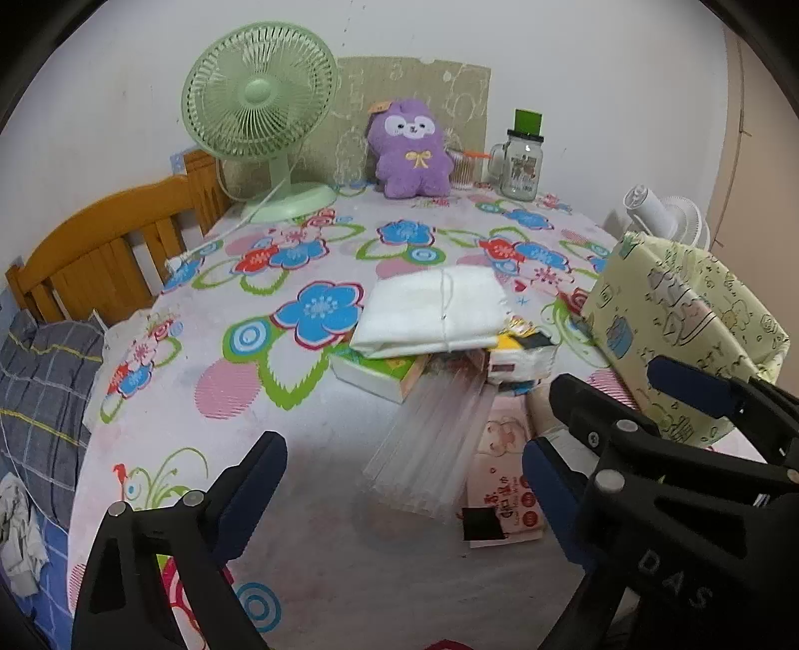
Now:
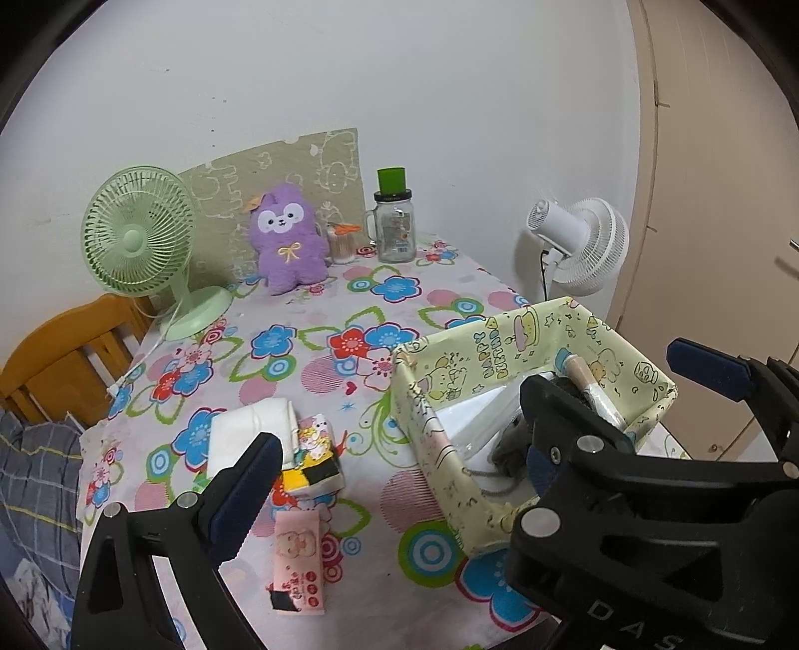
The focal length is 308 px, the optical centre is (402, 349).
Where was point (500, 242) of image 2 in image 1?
[593, 215]
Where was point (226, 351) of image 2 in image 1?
[343, 234]
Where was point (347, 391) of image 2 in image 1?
[517, 288]
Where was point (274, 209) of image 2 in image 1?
[403, 116]
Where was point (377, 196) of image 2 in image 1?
[512, 132]
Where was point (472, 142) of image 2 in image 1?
[587, 115]
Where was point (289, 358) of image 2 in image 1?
[435, 249]
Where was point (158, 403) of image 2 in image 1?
[245, 275]
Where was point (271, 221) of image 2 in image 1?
[401, 126]
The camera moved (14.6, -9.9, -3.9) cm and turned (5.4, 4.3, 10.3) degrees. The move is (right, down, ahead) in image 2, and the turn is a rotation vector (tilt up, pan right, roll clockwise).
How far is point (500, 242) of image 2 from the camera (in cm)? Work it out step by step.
In image 1: (593, 215)
Lens distortion: too large to triangulate
Depth by eye ≈ 83.0 cm
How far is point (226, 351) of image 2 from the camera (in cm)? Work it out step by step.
In image 1: (343, 234)
Lens distortion: too large to triangulate
Depth by eye ≈ 42.2 cm
